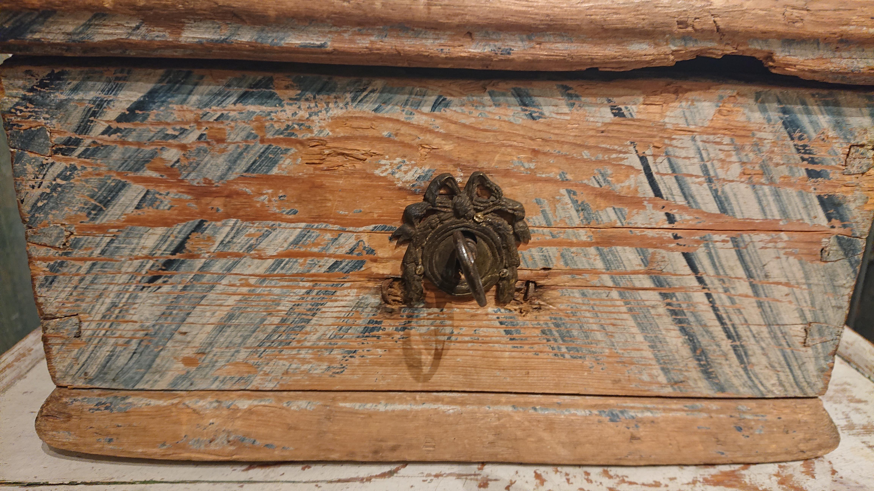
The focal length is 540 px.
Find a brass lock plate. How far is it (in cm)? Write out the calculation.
Pixel: (461, 240)
Edge pixels: (402, 273), (523, 207)
Apparent span = √((523 - 402)² + (273 - 207)²) = 138 px
True span ≈ 6.2 cm
Distance = focal length × true span / apparent span = 540 × 6.2 / 138 = 24.3 cm
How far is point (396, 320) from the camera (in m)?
0.26
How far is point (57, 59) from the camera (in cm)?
22.2
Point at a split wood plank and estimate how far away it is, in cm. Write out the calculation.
Pixel: (434, 424)
Edge pixels: (37, 424), (838, 437)
Apparent span = √((838 - 37)² + (437 - 424)²) = 801 px
True span ≈ 39.4 cm
Distance = focal length × true span / apparent span = 540 × 39.4 / 801 = 26.6 cm
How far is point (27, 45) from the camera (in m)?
0.21
